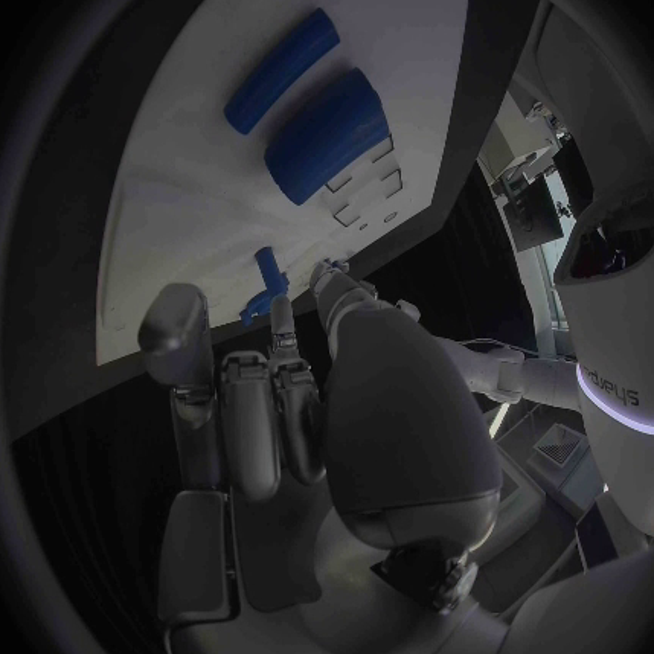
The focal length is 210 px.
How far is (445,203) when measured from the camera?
0.376 metres

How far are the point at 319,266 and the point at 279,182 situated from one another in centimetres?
23.0

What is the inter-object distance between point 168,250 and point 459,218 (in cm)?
153.7

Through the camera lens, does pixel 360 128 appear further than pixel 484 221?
No

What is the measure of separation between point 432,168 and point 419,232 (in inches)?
14.13

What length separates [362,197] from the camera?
0.171 metres

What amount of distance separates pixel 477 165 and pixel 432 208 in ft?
4.145

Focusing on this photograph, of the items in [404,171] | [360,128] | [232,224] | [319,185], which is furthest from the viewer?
[404,171]

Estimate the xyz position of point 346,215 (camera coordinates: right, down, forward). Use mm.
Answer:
(19, -87, 188)

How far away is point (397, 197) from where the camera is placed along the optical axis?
9.45 inches

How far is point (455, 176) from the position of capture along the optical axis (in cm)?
25.5

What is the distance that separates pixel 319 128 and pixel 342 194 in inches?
3.16

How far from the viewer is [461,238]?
45.41 inches

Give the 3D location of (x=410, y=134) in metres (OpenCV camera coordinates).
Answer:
(0.070, -0.133, 0.137)

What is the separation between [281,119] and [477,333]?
152.4 cm

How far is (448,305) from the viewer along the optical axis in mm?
1222

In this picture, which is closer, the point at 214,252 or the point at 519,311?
the point at 214,252

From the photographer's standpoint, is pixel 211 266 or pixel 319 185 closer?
pixel 319 185

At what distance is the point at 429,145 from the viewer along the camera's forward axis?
0.524ft

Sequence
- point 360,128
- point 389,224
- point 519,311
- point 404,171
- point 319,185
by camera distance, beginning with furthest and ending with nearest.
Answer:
point 519,311, point 389,224, point 404,171, point 319,185, point 360,128

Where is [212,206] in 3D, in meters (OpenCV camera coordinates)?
(-0.072, -0.061, 0.109)

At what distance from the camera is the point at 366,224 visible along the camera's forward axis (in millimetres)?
282

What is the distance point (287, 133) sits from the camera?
0.087 m
